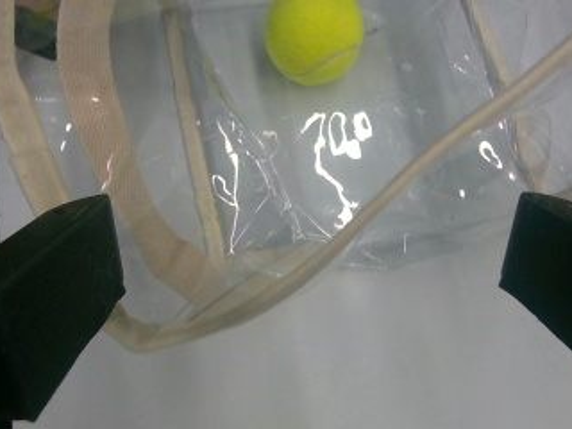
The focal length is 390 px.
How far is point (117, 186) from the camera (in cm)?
15.5
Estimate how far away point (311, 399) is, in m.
0.25
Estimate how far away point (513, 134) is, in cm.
29.0
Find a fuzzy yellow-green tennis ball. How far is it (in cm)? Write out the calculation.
Location: (313, 27)
Opposite edges: (267, 42), (361, 42)
Apparent span = 361 − 267 = 94 px
True span ≈ 6.2 cm
Distance = focal length × true span / apparent span = 390 × 6.2 / 94 = 25.7 cm
